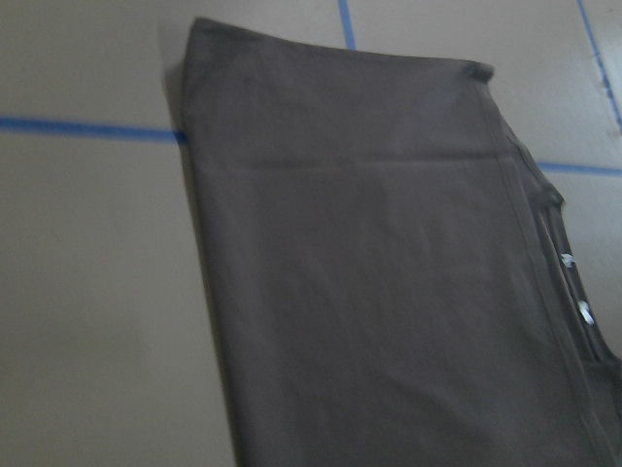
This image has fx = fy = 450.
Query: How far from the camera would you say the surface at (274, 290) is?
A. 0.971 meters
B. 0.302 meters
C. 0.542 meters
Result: B
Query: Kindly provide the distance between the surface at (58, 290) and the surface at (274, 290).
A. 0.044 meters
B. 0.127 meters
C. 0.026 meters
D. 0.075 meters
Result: B
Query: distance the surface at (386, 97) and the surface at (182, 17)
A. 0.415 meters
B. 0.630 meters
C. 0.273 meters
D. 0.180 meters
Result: D
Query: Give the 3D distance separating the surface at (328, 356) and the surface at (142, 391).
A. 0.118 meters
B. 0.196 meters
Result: A
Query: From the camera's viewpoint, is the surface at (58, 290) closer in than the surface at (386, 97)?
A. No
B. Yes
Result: B
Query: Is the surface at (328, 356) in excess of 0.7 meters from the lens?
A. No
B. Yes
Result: A
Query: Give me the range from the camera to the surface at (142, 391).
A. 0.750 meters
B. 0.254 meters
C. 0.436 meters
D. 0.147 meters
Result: B
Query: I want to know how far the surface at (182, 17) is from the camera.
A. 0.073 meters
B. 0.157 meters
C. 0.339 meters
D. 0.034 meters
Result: C
